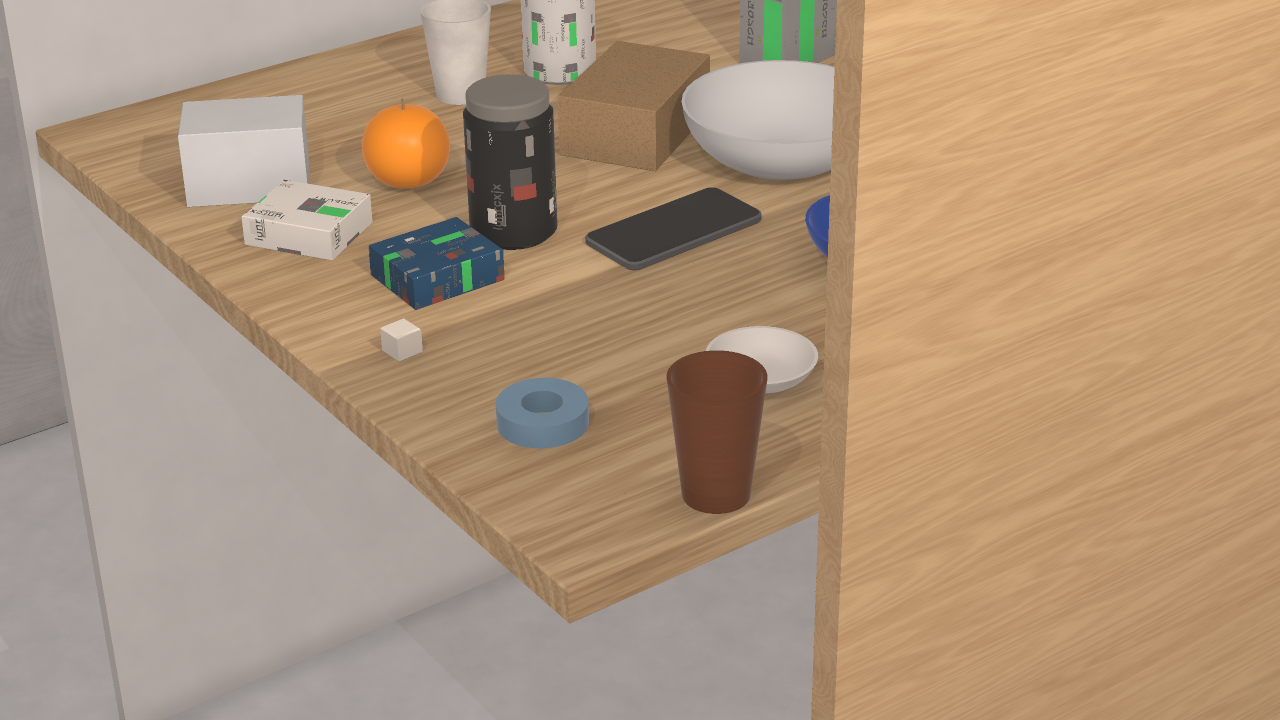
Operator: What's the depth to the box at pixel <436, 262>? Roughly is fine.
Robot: 6 feet
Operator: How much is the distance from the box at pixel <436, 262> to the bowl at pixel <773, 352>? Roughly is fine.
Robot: 1 foot
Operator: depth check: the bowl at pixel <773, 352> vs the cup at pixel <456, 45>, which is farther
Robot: the cup
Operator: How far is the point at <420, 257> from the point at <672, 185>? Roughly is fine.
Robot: 1 foot
